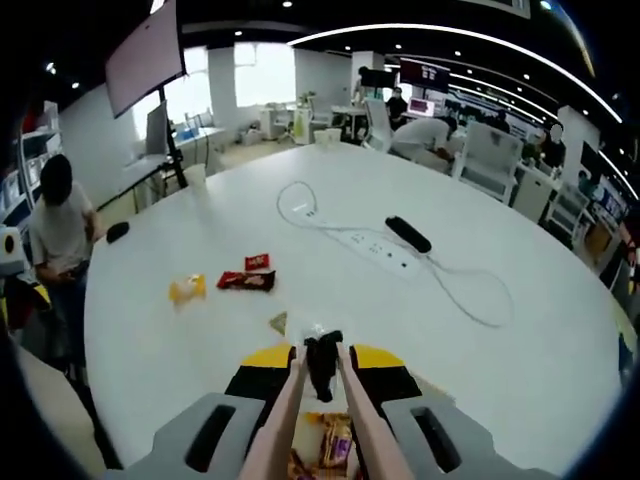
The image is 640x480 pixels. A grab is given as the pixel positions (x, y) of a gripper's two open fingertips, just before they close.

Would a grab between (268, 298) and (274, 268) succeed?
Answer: Yes

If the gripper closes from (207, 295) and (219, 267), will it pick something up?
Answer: No

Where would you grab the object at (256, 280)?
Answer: [[241, 296], [255, 270]]

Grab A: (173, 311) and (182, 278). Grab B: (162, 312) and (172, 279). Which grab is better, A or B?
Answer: A

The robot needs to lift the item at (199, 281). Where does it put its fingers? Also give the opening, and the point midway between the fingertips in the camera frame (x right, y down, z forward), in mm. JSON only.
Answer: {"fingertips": [[175, 307], [191, 272]], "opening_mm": 77, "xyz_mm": [-235, 69, 298]}

